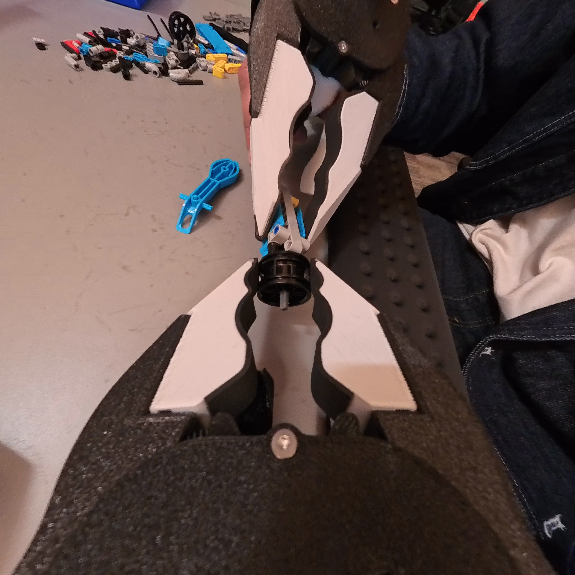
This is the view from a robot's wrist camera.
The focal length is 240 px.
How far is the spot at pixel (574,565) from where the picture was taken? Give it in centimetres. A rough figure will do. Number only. 18
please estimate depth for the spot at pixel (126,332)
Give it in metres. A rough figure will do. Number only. 0.15
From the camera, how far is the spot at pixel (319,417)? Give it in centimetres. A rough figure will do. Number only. 15
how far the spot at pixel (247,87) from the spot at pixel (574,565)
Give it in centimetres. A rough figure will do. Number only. 43
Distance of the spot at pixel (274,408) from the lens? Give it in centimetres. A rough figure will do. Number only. 15
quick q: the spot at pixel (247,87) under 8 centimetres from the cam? no
